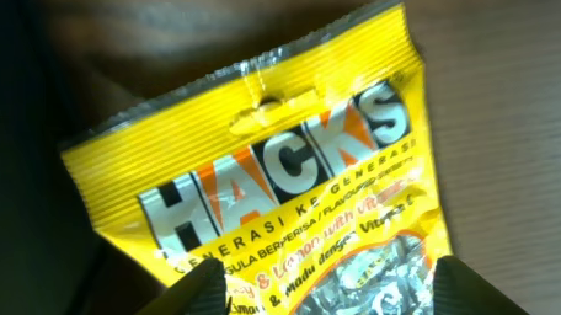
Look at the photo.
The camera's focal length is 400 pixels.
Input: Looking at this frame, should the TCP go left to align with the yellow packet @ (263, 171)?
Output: Yes.
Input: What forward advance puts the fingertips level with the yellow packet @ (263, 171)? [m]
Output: 0.036
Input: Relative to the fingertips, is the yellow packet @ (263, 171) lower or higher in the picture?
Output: Higher.
